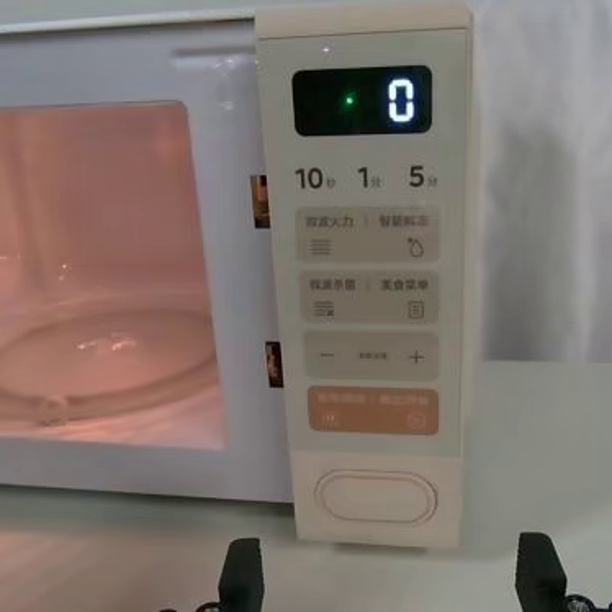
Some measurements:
Guess how far the orange key is from the lens.
around 29.1 centimetres
In the real world, how long is the orange key?
around 5.9 centimetres
Do you think the display or the plain cream button is closer to the camera?
the display
Distance of the orange key at (x=375, y=411) relative to the plain cream button at (x=375, y=496)?
around 4.6 centimetres
